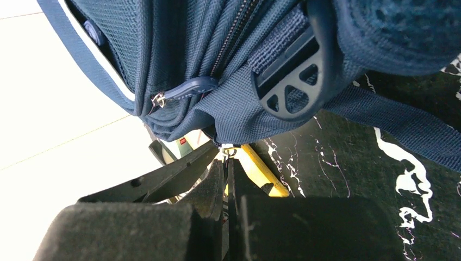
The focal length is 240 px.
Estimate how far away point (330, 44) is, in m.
0.070
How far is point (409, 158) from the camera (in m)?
0.163
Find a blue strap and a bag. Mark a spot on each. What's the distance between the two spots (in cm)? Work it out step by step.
Blue strap: pixel (423, 133), depth ≈ 14.2 cm
Bag: pixel (229, 68), depth ≈ 9.9 cm
Difference across the image ≈ 12.1 cm
Depth difference = 14.2 - 9.9 = 4.3 cm
Straight-line distance = √(difference across the image² + depth difference²) = √(12.1² + 4.3²) = 12.8 cm
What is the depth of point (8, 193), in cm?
61.5
